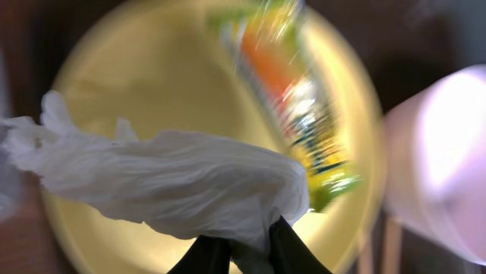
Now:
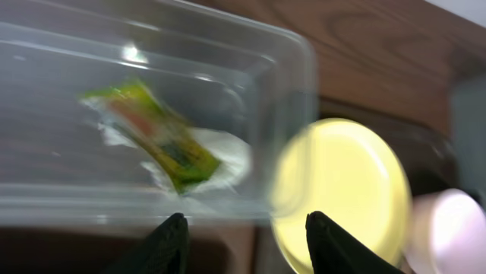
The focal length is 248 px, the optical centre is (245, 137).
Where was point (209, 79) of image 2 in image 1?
out of view
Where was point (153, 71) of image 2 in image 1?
out of view
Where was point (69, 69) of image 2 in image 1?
out of view
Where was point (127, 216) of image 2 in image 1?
out of view
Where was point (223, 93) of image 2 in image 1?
out of view
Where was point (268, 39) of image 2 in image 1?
out of view
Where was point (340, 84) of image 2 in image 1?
out of view
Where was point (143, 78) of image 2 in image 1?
out of view
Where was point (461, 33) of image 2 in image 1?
out of view
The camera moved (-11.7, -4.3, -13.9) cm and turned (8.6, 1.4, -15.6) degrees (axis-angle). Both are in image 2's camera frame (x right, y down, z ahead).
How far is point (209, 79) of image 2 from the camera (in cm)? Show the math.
Match in image 1: out of view, so can't triangulate
Depth by eye ≈ 25.1 cm
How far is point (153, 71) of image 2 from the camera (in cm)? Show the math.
Match in image 1: out of view, so can't triangulate
Depth by eye ≈ 23.6 cm
